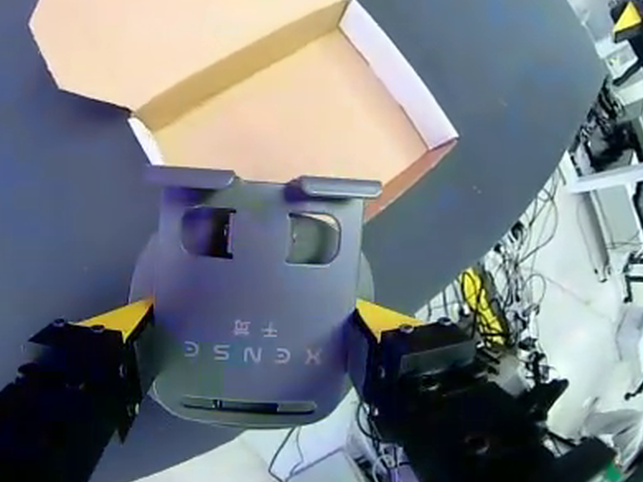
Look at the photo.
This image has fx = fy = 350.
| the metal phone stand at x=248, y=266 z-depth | 8.9cm |
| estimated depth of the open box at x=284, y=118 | 25.2cm |
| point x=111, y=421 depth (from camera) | 6.4cm |
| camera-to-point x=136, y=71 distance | 18.0cm |
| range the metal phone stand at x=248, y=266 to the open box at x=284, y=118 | 19.2cm |
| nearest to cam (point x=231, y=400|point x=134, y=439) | Point x=231, y=400 |
